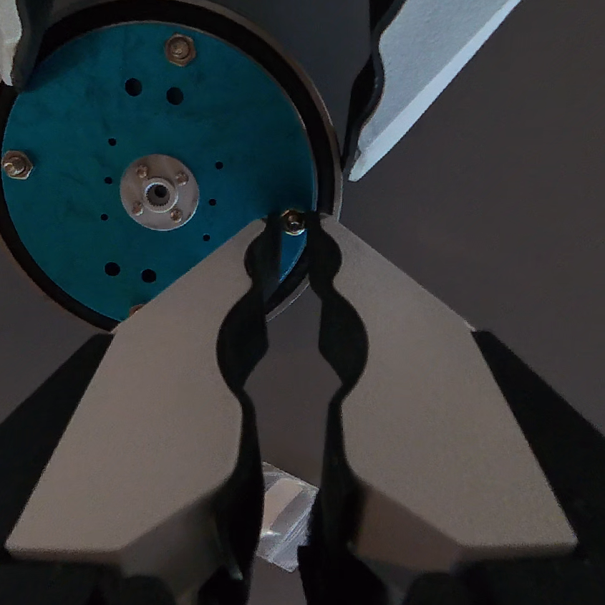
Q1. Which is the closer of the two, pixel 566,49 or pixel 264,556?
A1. Between pixel 264,556 and pixel 566,49, the nearer to the camera turns out to be pixel 566,49.

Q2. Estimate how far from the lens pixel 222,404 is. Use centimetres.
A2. Pixel 222,404 appears at a camera distance of 8 cm.

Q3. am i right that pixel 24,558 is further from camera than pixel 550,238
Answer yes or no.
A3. no

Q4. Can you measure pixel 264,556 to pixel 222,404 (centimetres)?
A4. Straight-line distance, pixel 264,556 to pixel 222,404: 17 cm.

